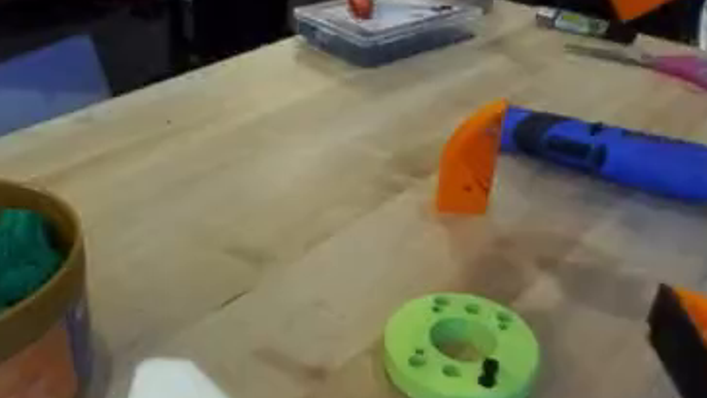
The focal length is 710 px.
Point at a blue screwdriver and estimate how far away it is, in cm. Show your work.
Pixel: (682, 169)
Opposite edges: (632, 186), (643, 133)
Size in pixels = sqrt((643 - 632)^2 + (186 - 133)^2) = 54 px
Physical size: about 4.3 cm
Depth = focal length * physical size / size in pixels = 710 * 4.3 / 54 = 56.5 cm
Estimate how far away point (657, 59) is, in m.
0.826
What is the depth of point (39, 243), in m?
0.351
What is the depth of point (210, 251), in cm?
50.0
